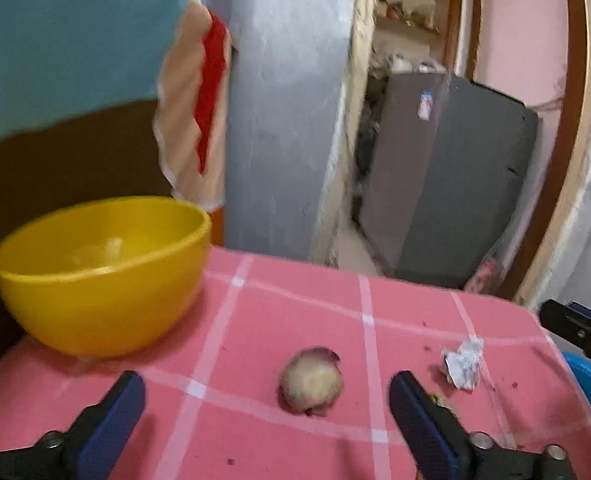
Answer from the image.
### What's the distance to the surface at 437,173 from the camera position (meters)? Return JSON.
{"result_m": 0.981}

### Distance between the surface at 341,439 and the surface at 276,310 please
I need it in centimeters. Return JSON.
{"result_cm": 10.4}

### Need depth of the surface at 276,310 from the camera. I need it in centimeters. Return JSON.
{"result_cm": 21.8}

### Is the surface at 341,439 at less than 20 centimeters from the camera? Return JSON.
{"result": true}

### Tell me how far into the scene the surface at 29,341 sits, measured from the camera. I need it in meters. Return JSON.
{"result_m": 0.134}

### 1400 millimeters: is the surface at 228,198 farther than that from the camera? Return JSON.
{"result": false}

